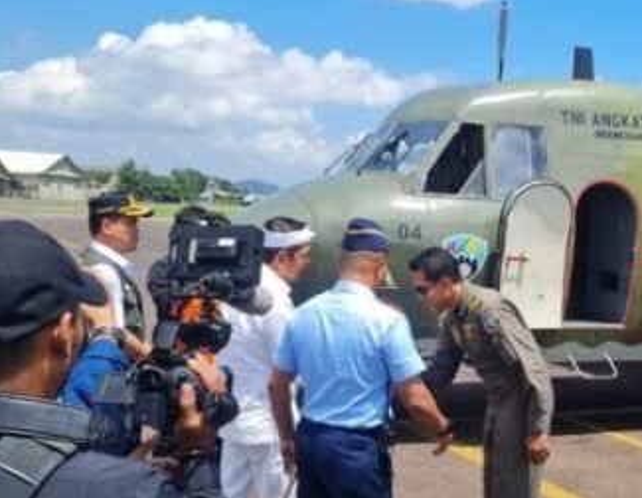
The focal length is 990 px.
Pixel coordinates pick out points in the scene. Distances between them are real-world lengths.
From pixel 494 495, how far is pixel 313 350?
1.30 metres

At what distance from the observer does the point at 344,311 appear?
4231mm

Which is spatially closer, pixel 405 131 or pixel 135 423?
pixel 135 423

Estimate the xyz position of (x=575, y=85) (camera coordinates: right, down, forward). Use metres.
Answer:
(2.46, -1.58, 9.32)

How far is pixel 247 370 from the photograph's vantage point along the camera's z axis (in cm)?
512

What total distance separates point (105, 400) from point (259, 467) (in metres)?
3.28

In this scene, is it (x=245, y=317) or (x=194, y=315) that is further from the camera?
(x=245, y=317)

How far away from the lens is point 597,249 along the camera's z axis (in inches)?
382

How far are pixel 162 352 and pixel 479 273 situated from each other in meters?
6.65

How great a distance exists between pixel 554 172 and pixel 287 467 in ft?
16.9

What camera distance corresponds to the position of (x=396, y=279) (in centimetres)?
837

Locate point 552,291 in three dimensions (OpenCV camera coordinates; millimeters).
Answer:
(2083, 386, 8771)

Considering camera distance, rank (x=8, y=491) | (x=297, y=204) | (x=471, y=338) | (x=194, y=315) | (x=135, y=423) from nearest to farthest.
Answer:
(x=8, y=491), (x=135, y=423), (x=194, y=315), (x=471, y=338), (x=297, y=204)

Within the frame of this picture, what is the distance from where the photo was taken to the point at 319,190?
8643mm

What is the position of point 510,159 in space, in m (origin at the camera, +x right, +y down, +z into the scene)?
(1.73, -0.82, 8.91)

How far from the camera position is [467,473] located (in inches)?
298

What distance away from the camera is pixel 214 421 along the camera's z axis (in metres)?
2.09

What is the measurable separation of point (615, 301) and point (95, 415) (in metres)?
8.26

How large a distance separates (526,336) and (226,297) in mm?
2300

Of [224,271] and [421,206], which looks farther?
[421,206]

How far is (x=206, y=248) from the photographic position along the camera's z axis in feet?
10.3

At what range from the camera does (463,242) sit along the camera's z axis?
8.57 m

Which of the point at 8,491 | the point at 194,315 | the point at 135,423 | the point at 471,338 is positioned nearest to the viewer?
the point at 8,491
